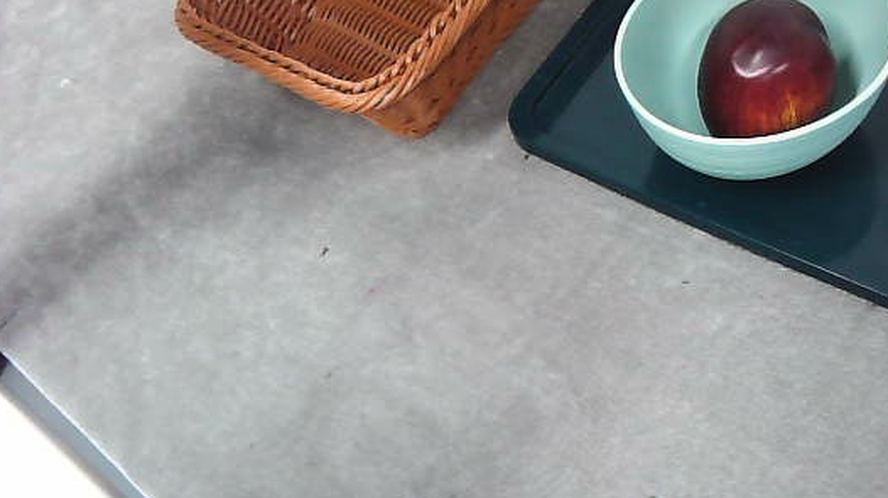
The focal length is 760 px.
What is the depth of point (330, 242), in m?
0.421
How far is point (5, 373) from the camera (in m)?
0.444
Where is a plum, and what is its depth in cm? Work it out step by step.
Location: (767, 66)
Edge pixels: (701, 67), (834, 67)
Apparent size = 834 - 701 = 133 px
True size: about 5.5 cm
Distance from the camera = focal length * true size / apparent size = 760 * 5.5 / 133 = 31.4 cm
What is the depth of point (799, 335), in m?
0.327
